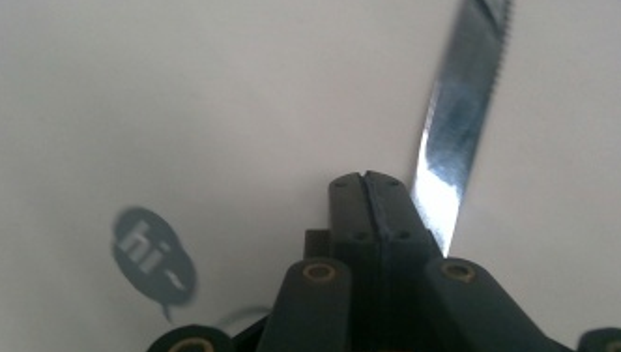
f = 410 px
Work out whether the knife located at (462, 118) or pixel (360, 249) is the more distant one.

The knife located at (462, 118)

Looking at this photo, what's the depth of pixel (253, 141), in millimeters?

121 mm

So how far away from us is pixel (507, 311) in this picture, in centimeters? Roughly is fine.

6 cm

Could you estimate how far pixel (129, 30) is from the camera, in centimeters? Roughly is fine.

13 cm

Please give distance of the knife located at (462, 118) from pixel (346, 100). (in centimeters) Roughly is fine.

3 cm

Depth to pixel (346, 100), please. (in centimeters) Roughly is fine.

12 cm

